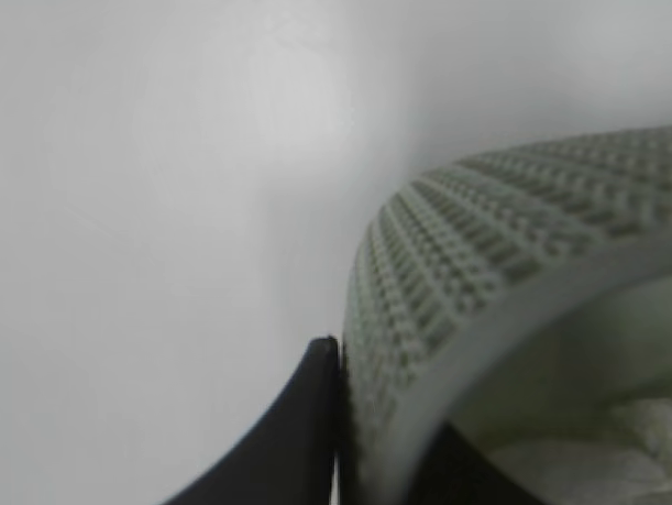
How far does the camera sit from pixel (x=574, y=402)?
Estimated at 0.178 m.

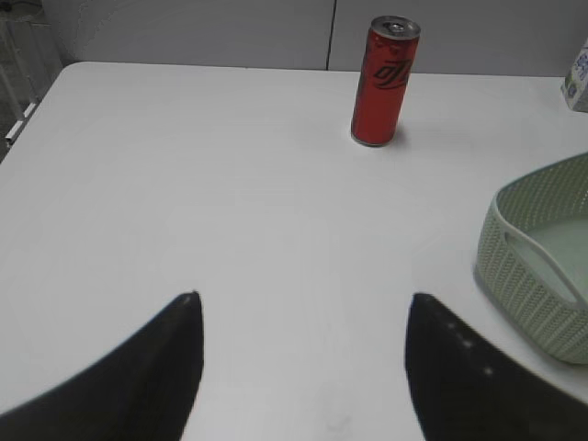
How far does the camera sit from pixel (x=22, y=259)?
Estimated at 0.424 m.

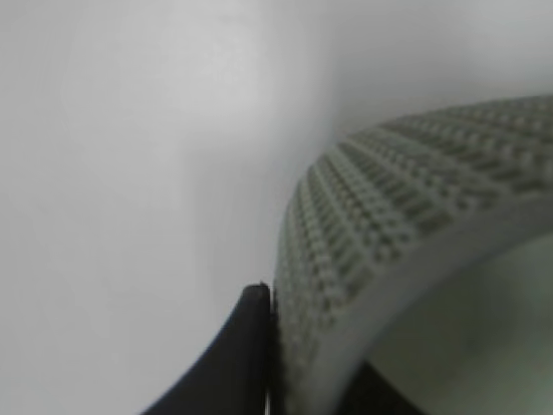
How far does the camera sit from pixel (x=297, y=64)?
Estimated at 0.205 m.

